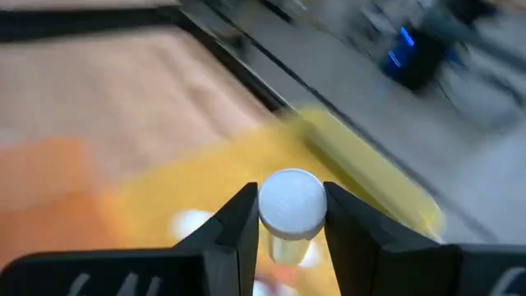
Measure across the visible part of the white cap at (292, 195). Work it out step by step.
Real size ~ 2.6 cm
Edges: (292, 168), (292, 239)
Size in the image = 239 - 168 = 71 px
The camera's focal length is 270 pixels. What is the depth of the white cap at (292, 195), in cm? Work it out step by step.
Distance from the camera = focal length * real size / size in the image = 270 * 2.6 / 71 = 9.9 cm
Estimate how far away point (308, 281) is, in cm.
25.3
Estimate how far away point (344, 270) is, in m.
0.079
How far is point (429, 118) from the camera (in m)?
2.295
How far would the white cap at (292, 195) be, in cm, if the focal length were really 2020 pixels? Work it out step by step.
Distance from the camera = focal length * real size / size in the image = 2020 * 2.6 / 71 = 74.0 cm
